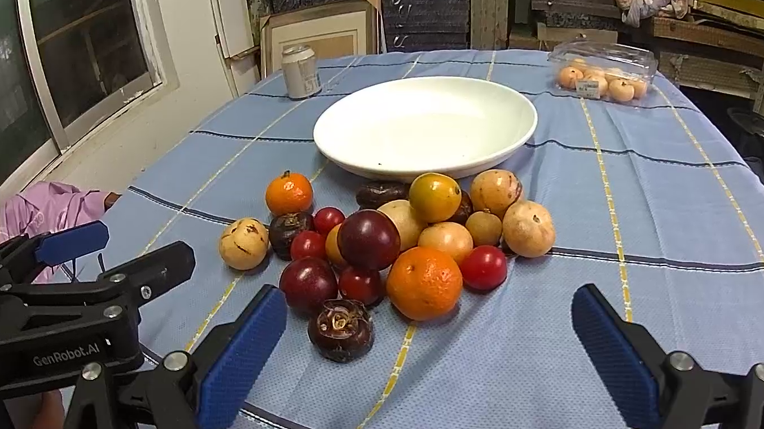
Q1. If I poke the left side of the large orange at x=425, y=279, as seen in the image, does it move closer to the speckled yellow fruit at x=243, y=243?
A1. no

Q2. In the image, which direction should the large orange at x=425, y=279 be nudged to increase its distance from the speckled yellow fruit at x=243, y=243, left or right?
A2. right

